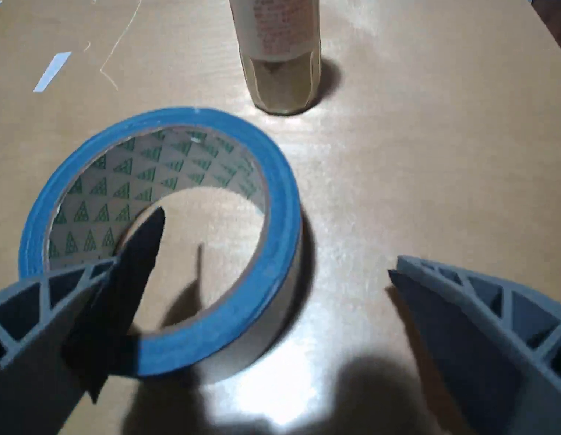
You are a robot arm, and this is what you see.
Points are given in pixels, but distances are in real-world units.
**Judging from the image, how far is pixel column 26, row 196 from pixel column 378, row 351?**
My estimate is 193 millimeters.

**The blue tape roll located at column 241, row 319 vs pixel column 303, row 56, which is nearer the lens?**
Pretty sure it's the blue tape roll located at column 241, row 319.

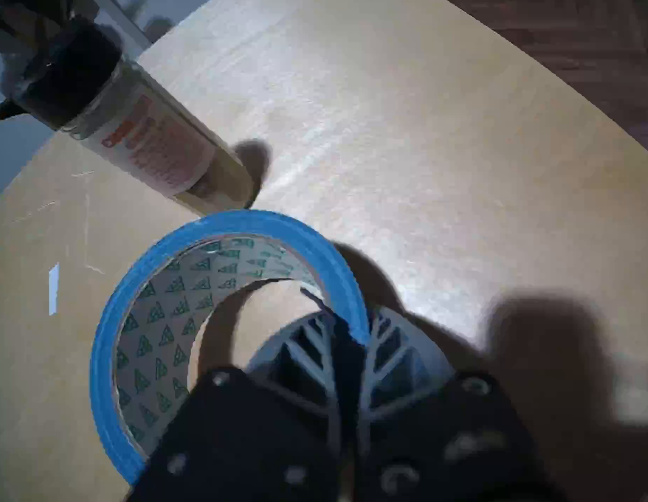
**Judging from the image, how far is pixel column 127, row 214 from the table located at column 390, row 87?**
My estimate is 203 millimeters.

**Pixel column 628, row 322 vs the table located at column 390, row 87, which is nearer the lens?**
Pretty sure it's pixel column 628, row 322.

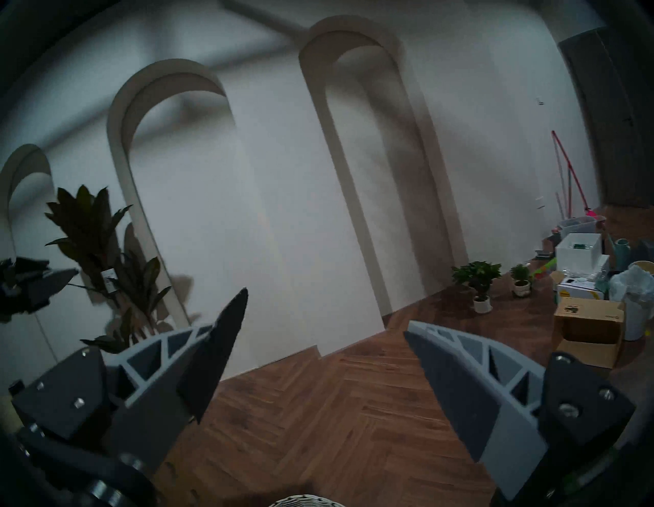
**Judging from the image, how far is pixel column 329, row 495 from pixel column 328, row 325?**
My estimate is 1001 millimeters.

**Pixel column 135, row 319 vs pixel column 198, row 282, which is nearer the lens?**
Pretty sure it's pixel column 135, row 319.

